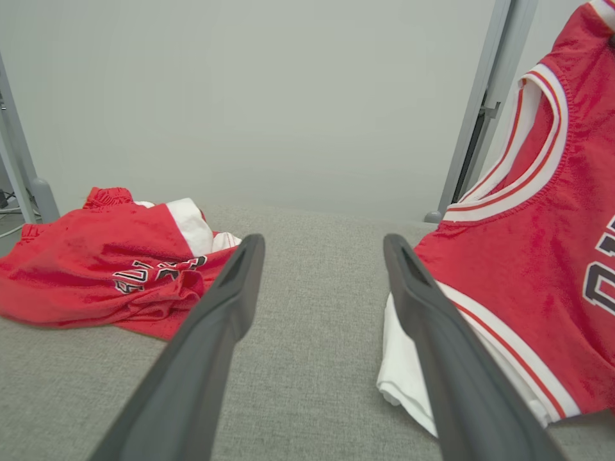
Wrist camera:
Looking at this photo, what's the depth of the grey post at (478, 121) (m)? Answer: About 0.689 meters from the camera.
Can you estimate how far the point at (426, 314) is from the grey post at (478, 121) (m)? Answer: That's roughly 0.763 meters.
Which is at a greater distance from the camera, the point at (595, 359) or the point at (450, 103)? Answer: My answer is the point at (450, 103).
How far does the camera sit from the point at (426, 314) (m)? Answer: Approximately 0.073 meters.
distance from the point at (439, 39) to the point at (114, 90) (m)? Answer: That's roughly 0.707 meters.
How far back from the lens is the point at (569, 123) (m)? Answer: Depth: 0.217 meters.
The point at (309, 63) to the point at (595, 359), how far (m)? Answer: It comes to 0.673 meters.
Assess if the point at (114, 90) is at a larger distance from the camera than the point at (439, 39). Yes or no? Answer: Yes
